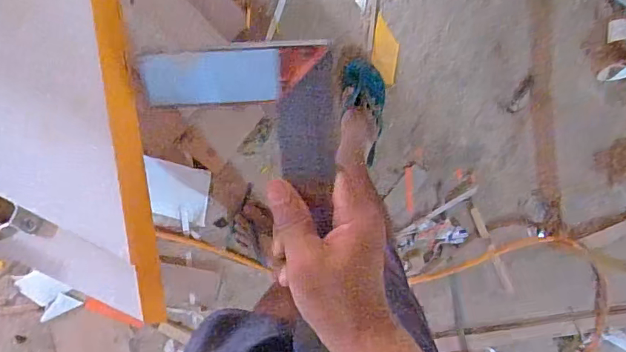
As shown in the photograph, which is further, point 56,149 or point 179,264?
point 179,264

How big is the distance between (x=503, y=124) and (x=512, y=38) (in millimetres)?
212

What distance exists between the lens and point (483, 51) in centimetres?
117.1

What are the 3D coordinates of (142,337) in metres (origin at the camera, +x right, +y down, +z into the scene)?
(-0.440, 0.416, 1.264)

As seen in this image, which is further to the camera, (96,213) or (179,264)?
(179,264)

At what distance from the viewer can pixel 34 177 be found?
32.2 cm

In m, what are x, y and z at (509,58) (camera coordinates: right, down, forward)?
(0.481, -0.287, 1.167)

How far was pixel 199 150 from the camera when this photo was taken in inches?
45.20

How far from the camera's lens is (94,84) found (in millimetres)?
303

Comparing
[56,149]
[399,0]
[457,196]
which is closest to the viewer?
[56,149]

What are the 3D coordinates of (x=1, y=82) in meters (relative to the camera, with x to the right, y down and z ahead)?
(-0.198, -0.060, 0.302)

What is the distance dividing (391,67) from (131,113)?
2.930ft

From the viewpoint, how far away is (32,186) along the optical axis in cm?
32.5

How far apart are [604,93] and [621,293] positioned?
541 millimetres

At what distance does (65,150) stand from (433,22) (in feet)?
3.302

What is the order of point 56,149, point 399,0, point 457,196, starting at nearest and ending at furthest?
point 56,149, point 399,0, point 457,196

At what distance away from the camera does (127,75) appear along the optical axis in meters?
0.318

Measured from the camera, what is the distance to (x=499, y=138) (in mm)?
1205

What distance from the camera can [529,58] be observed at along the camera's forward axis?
116.3 centimetres

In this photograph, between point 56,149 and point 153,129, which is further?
point 153,129

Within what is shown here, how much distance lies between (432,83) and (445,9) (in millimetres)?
177

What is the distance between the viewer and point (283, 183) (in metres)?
0.342

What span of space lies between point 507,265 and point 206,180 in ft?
2.647
